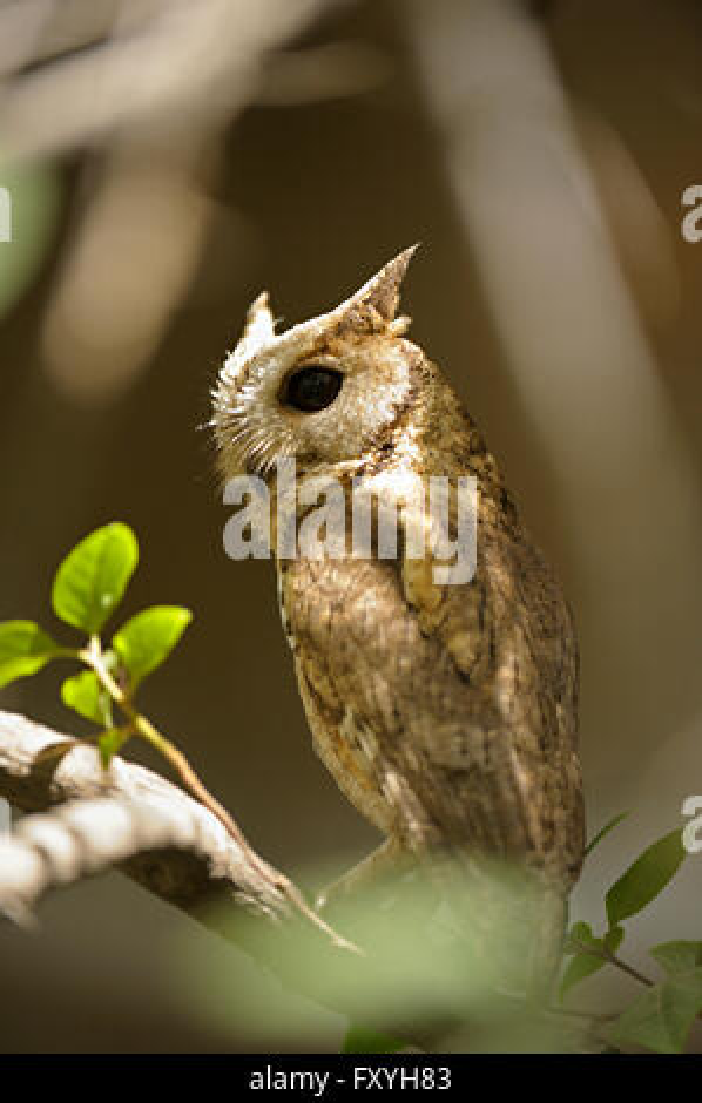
(1) How wide does the hand have to open to take the owl at [390, 625]? Tell me briefly.
Solution: I'd estimate 83 millimeters.
(2) The owl at [390, 625]: how long? Tell me briefly.
Solution: I'd guess 215 millimeters.
(3) Camera-to-owl at [390, 625] range? Tell me briefly.
Solution: Roughly 453 millimeters.
